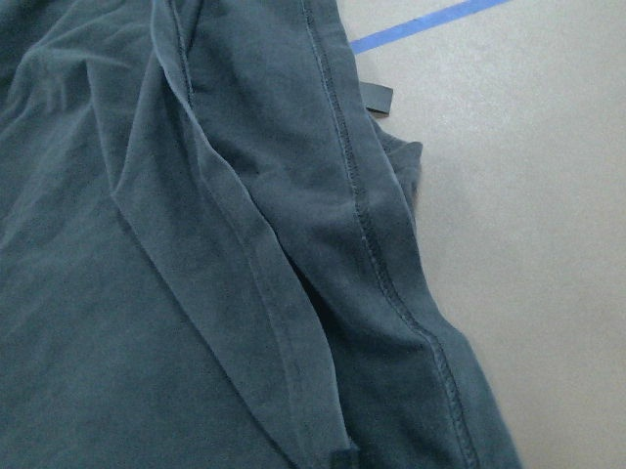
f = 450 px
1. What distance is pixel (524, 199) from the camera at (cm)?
20.5 cm
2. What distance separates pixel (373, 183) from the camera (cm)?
20.0 cm
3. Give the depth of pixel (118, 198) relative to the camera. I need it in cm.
24.7 cm
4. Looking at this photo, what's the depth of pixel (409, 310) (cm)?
18.7 cm
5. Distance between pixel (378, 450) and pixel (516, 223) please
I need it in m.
0.114 m
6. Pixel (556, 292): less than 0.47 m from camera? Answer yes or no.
yes
